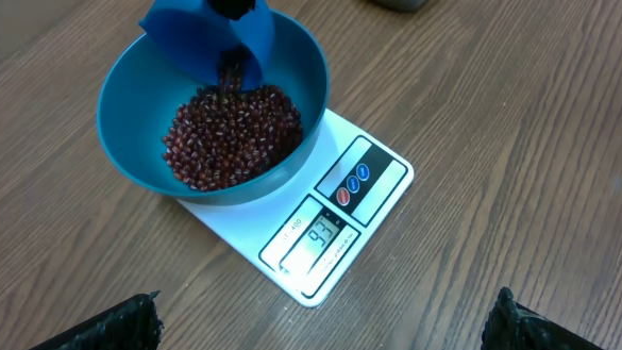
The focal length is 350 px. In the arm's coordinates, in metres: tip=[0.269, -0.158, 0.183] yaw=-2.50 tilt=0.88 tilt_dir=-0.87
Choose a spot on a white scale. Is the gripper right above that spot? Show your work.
White scale: at (301, 230)
Where the gripper would land: (343, 335)
Offset right in the picture ≈ -0.034 m
Offset up in the picture ≈ 0.080 m
Picture right, in the arm's axes = (cos(yaw), sin(yaw)) = (cos(-2.50), sin(-2.50)) = (-0.801, -0.598)
Picture up, in the arm's axes = (-sin(yaw), cos(yaw)) = (0.598, -0.801)
Move = offset right * picture right + offset up * picture up = -0.034 * (-0.801, -0.598) + 0.080 * (0.598, -0.801) = (0.075, -0.044) m
Goal = tip + move = (0.269, -0.158) + (0.075, -0.044) = (0.344, -0.202) m
Length of the move = sqrt(0.075^2 + (-0.044)^2) = 0.087 m
Lined up (within 0.02 m)? 0.087 >= 0.02, so no
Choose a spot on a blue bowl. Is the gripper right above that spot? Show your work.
Blue bowl: at (148, 86)
Where the gripper would land: (343, 335)
Offset right in the picture ≈ -0.159 m
Offset up in the picture ≈ 0.187 m
Picture right, in the arm's axes = (cos(yaw), sin(yaw)) = (cos(-2.50), sin(-2.50)) = (-0.801, -0.598)
Picture up, in the arm's axes = (-sin(yaw), cos(yaw)) = (0.598, -0.801)
Move = offset right * picture right + offset up * picture up = -0.159 * (-0.801, -0.598) + 0.187 * (0.598, -0.801) = (0.239, -0.055) m
Goal = tip + move = (0.269, -0.158) + (0.239, -0.055) = (0.508, -0.213) m
Length of the move = sqrt(0.239^2 + (-0.055)^2) = 0.245 m
Lined up (within 0.02 m)? 0.245 >= 0.02, so no
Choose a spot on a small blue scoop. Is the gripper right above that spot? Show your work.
Small blue scoop: at (190, 31)
Where the gripper would land: (343, 335)
Offset right in the picture ≈ -0.112 m
Offset up in the picture ≈ 0.210 m
Picture right, in the arm's axes = (cos(yaw), sin(yaw)) = (cos(-2.50), sin(-2.50)) = (-0.801, -0.598)
Picture up, in the arm's axes = (-sin(yaw), cos(yaw)) = (0.598, -0.801)
Move = offset right * picture right + offset up * picture up = -0.112 * (-0.801, -0.598) + 0.210 * (0.598, -0.801) = (0.215, -0.101) m
Goal = tip + move = (0.269, -0.158) + (0.215, -0.101) = (0.484, -0.259) m
Length of the move = sqrt(0.215^2 + (-0.101)^2) = 0.238 m
Lined up (within 0.02 m)? 0.238 >= 0.02, so no
